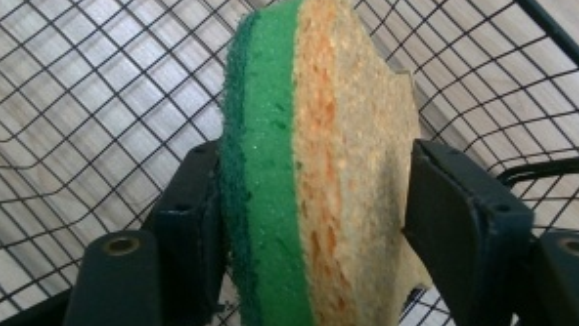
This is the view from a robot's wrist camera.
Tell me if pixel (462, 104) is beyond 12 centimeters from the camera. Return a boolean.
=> True
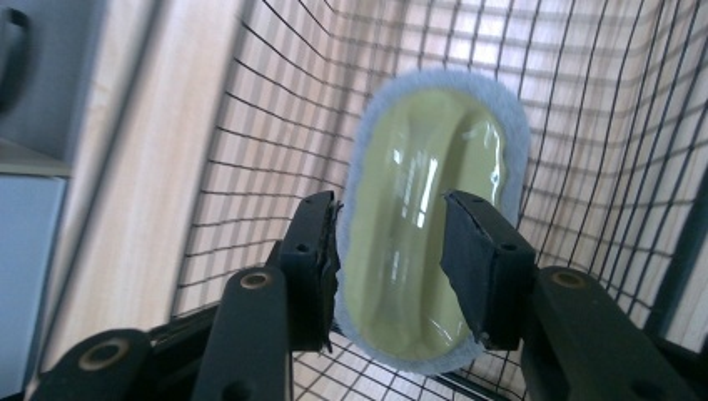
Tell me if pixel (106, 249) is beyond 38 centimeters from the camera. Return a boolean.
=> False
